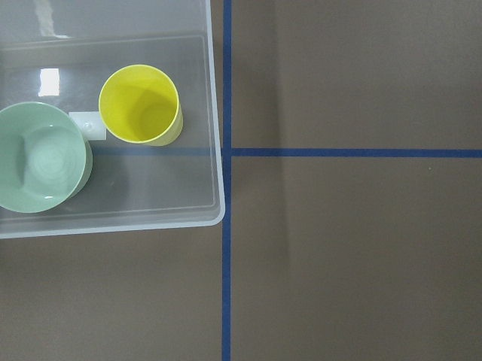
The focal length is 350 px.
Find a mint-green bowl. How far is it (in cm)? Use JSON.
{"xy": [41, 158], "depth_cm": 40.1}
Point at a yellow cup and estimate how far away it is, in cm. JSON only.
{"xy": [141, 104], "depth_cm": 39.5}
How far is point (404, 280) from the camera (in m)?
0.40
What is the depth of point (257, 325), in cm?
39.7
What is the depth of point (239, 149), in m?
0.41
